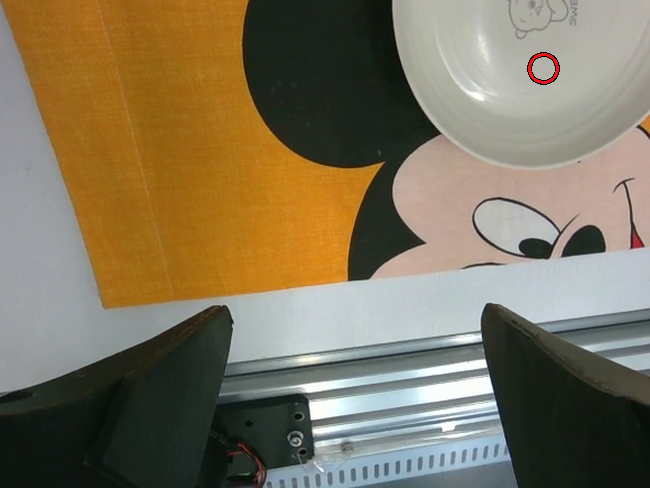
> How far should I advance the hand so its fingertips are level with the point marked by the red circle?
19.4 centimeters
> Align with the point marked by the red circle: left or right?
Right
